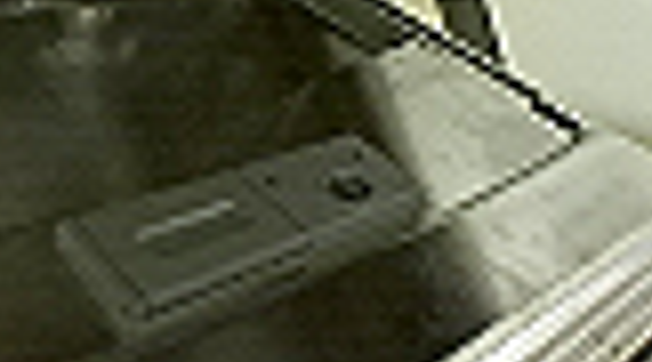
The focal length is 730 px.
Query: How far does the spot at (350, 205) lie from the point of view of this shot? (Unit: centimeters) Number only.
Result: 43.9
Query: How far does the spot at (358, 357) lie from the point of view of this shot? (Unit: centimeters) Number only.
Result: 34.4
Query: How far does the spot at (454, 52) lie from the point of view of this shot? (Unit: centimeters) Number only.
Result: 67.2
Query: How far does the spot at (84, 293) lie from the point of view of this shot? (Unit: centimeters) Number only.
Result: 36.7
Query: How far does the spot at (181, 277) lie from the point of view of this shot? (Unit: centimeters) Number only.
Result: 37.8
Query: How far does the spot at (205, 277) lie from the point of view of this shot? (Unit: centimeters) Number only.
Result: 37.9
